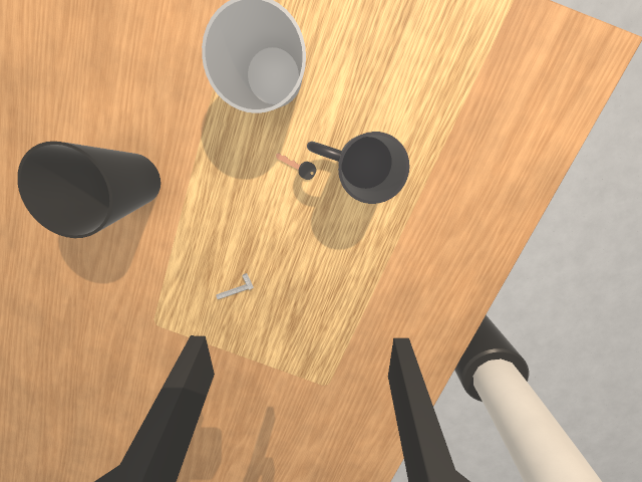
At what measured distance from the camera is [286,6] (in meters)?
0.35

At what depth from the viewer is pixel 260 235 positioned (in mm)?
427

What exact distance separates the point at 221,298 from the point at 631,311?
1482 millimetres

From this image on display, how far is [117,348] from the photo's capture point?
1.614 ft

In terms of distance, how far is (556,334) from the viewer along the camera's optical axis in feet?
4.04

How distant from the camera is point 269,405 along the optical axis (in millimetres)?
507

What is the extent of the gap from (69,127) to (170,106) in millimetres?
132

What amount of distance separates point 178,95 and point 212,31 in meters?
0.12

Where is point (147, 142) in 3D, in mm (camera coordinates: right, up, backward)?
(-214, 122, -401)

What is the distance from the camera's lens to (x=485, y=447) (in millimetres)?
1402

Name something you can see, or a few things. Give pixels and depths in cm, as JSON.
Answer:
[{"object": "hex key", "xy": [237, 289], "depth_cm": 44.4}, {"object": "mug", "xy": [369, 166], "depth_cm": 39.0}, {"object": "cup", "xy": [254, 54], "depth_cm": 36.0}]

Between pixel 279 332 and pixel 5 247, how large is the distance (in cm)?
40.0

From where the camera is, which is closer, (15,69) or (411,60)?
(411,60)

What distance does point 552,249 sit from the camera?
113.7 centimetres

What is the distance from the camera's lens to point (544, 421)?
33.8cm

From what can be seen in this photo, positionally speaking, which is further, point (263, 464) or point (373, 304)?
point (263, 464)

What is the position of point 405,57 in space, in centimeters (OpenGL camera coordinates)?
(9.4, 20.2, -35.8)

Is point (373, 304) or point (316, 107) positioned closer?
point (316, 107)
